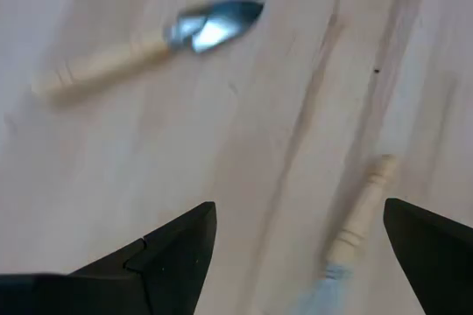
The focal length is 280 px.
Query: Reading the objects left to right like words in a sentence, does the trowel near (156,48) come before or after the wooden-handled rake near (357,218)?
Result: Before
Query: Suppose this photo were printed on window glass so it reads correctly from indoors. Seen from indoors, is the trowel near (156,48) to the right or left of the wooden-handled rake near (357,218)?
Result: Left
